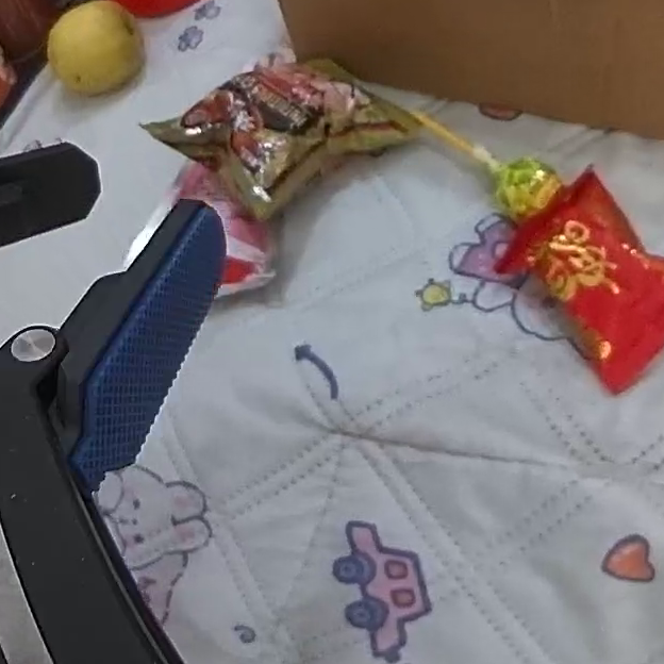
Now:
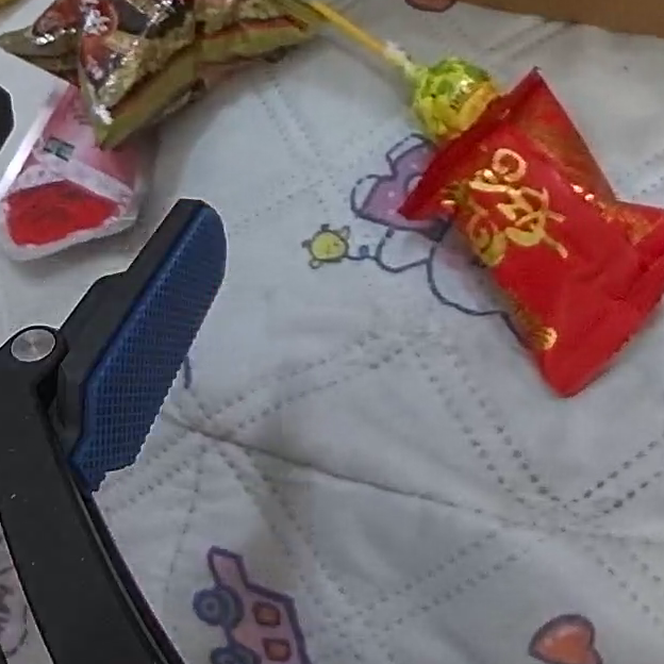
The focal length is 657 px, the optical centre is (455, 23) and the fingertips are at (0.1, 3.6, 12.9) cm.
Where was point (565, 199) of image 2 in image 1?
[617, 253]
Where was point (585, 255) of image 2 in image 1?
[631, 291]
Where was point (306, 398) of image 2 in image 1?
[429, 401]
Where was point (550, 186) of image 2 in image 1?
[606, 245]
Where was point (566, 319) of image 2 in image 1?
[617, 336]
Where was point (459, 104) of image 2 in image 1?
[535, 191]
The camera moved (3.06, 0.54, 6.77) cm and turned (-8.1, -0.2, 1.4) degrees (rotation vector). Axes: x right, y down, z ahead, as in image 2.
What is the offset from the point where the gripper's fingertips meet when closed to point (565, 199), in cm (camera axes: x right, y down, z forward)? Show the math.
Same point in image 1: (617, 253)
Lens distortion: too large to triangulate
Depth by eye ≈ 14.3 cm
Right of the camera ≈ 2.5 cm
Down from the camera ≈ 4.0 cm
From the fingertips = (right, down, depth) − fingertips = (2.5, 4.0, 14.3) − (0.1, 3.6, 12.9) = (2.4, 0.4, 1.4) cm
Is that point where the fingertips would close? maybe
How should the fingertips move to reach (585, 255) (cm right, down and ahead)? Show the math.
Same point in image 1: (631, 291)
Lens distortion: too large to triangulate
Depth by eye ≈ 13.7 cm
Right of the camera ≈ 2.9 cm
Down from the camera ≈ 5.1 cm
From the fingertips = (right, down, depth) − fingertips = (2.9, 5.1, 13.7) − (0.1, 3.6, 12.9) = (2.8, 1.5, 0.8) cm
Is that point where the fingertips would close? maybe
